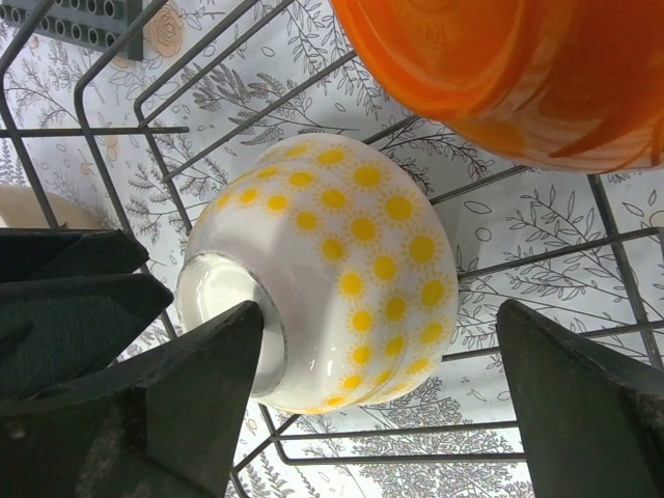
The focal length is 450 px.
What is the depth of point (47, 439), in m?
0.055
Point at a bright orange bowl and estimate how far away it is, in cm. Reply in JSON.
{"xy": [586, 85], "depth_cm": 6.6}
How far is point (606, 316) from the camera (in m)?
0.168
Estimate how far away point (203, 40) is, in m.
0.207
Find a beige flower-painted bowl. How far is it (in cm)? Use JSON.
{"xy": [317, 241], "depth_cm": 14.1}
